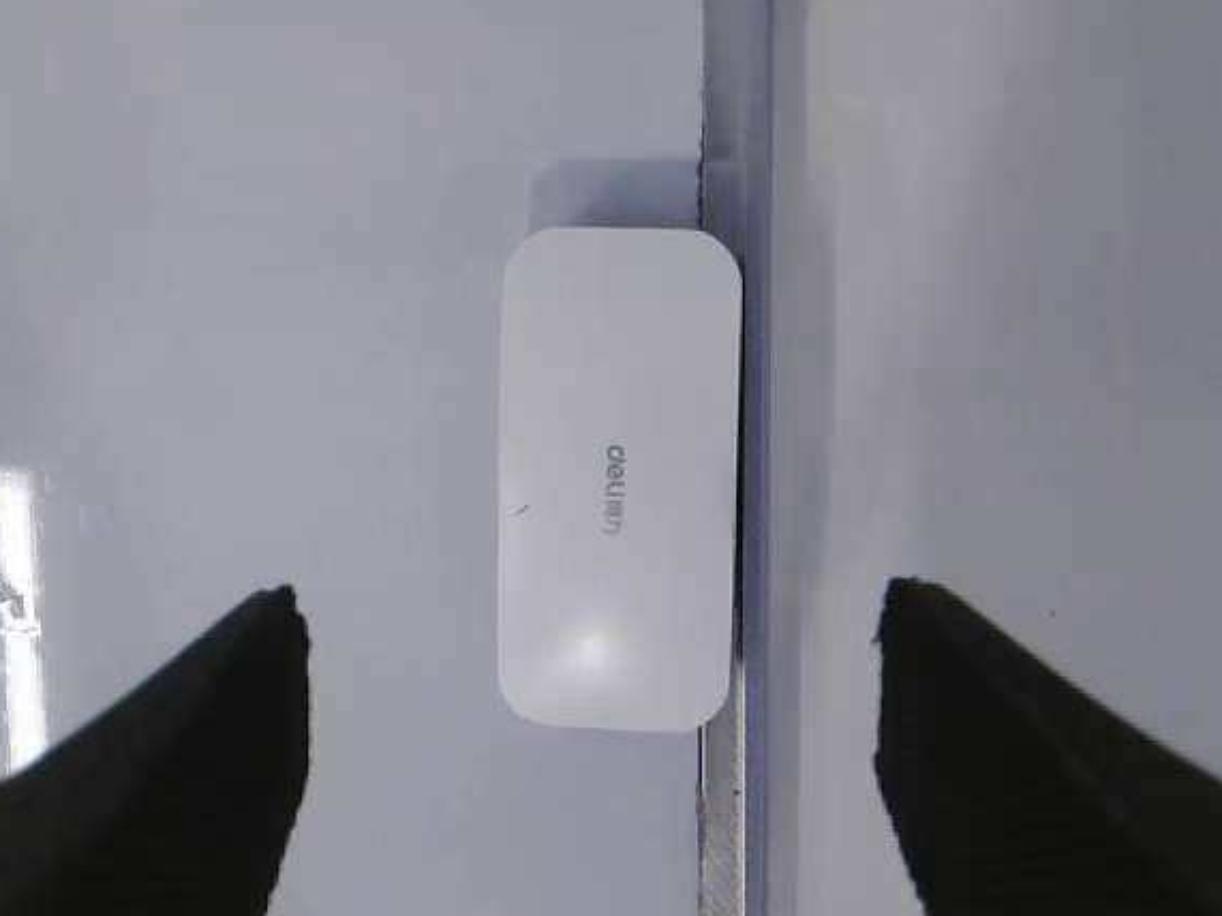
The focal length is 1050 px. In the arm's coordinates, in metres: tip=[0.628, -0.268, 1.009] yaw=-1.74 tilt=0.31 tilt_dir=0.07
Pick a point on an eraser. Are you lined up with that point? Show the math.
Eraser: pixel (619, 482)
Where the gripper would land: (620, 463)
Gap right in the picture ≈ 0.000 m
Gap up in the picture ≈ -0.005 m
Picture right, in the arm's axes = (cos(yaw), sin(yaw)) = (cos(-1.74), sin(-1.74)) = (-0.168, -0.986)
Picture up, in the arm's axes = (-sin(yaw), cos(yaw)) = (0.986, -0.168)
Move = gap right * picture right + gap up * picture up = 0.000 * (-0.168, -0.986) + (-0.005) * (0.986, -0.168) = (-0.005, 0.001) m
Target = tip + move = (0.628, -0.268) + (-0.005, 0.001) = (0.623, -0.267) m
Distance to move = sqrt((-0.005)^2 + 0.001^2) = 0.005 m
Lined up (within 0.02 m)? 0.005 < 0.02, so yes
